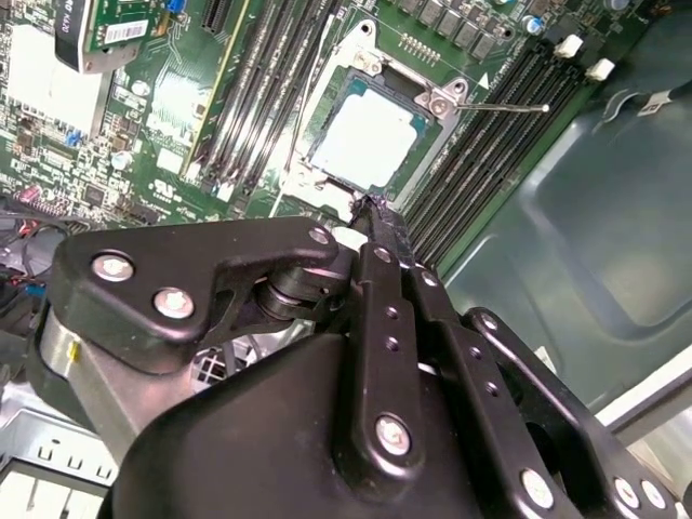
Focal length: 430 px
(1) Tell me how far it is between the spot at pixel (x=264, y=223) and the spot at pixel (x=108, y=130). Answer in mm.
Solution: Approx. 187 mm
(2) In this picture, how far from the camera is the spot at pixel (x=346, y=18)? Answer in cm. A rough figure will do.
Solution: Approx. 21 cm
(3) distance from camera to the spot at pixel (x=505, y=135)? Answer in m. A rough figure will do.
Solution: Approx. 0.23 m
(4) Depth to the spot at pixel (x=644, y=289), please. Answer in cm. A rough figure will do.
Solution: Approx. 15 cm
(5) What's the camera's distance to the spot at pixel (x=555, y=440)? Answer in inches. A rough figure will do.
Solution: Approx. 4 in
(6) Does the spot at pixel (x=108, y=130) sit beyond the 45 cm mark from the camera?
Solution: No
